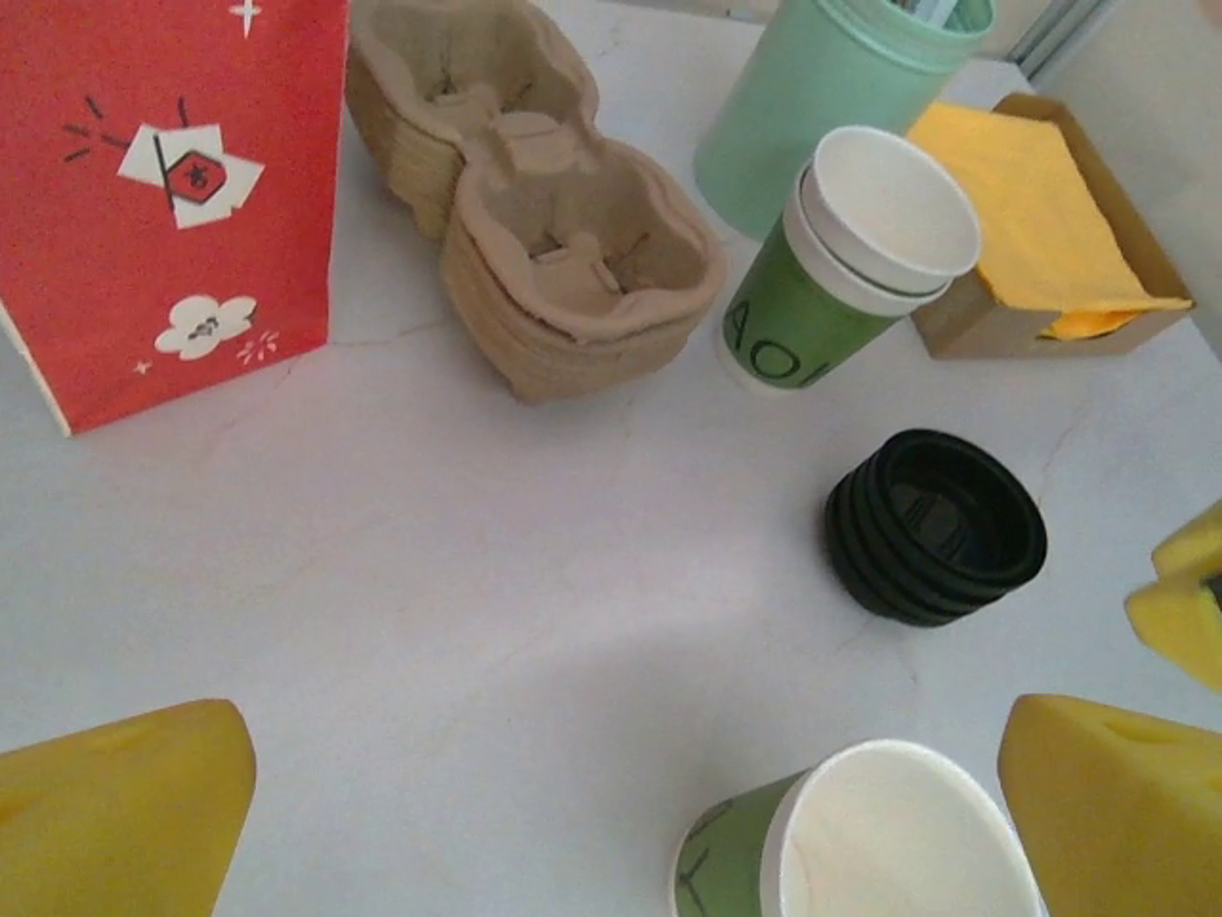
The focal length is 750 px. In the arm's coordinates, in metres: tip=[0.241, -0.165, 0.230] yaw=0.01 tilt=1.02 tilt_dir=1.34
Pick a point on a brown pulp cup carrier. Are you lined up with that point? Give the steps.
Brown pulp cup carrier: pixel (583, 268)
Spot straight below the gripper: (414, 837)
Offset right in the picture ≈ 0.042 m
Offset up in the picture ≈ 0.240 m
Picture right, in the arm's axes = (cos(yaw), sin(yaw)) = (cos(0.01), sin(0.01)) = (1.000, 0.010)
Picture up, in the arm's axes = (-sin(yaw), cos(yaw)) = (-0.010, 1.000)
Move = offset right × picture right + offset up × picture up = 0.042 × (1.000, 0.010) + 0.240 × (-0.010, 1.000) = (0.040, 0.240) m
Target = tip + move = (0.241, -0.165) + (0.040, 0.240) = (0.281, 0.075) m
Distance to move = √(0.040² + 0.240²) = 0.243 m
Lined up (within 0.02 m)? 0.243 ≥ 0.02, so no
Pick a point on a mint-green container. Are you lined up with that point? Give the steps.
Mint-green container: pixel (833, 62)
Spot straight below the gripper: (414, 837)
Offset right in the picture ≈ 0.154 m
Offset up in the picture ≈ 0.354 m
Picture right, in the arm's axes = (cos(yaw), sin(yaw)) = (cos(0.01), sin(0.01)) = (1.000, 0.010)
Picture up, in the arm's axes = (-sin(yaw), cos(yaw)) = (-0.010, 1.000)
Move = offset right × picture right + offset up × picture up = 0.154 × (1.000, 0.010) + 0.354 × (-0.010, 1.000) = (0.150, 0.356) m
Target = tip + move = (0.241, -0.165) + (0.150, 0.356) = (0.391, 0.191) m
Distance to move = √(0.150² + 0.356²) = 0.386 m
Lined up (within 0.02 m)? 0.386 ≥ 0.02, so no
